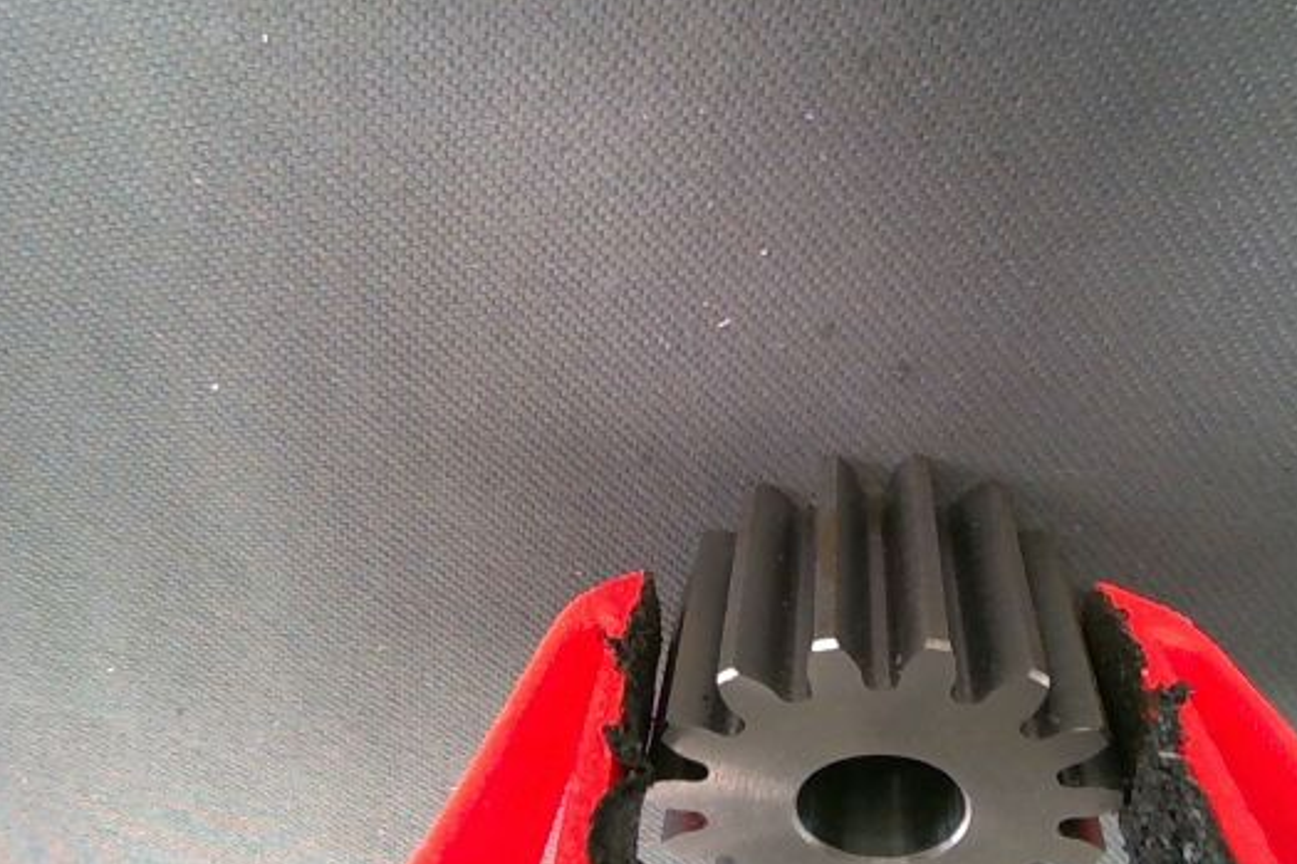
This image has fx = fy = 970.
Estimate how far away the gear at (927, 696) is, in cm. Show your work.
Physical size ≈ 3.7 cm
Edges: (661, 705), (1094, 692)
Size in pixels = √((1094 − 661)² + (705 − 692)²) = 433 px
Distance from the camera = focal length × physical size / size in pixels = 970 × 3.7 / 433 = 8.3 cm
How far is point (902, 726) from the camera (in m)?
0.078
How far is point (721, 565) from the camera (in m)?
0.094
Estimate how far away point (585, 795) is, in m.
0.070
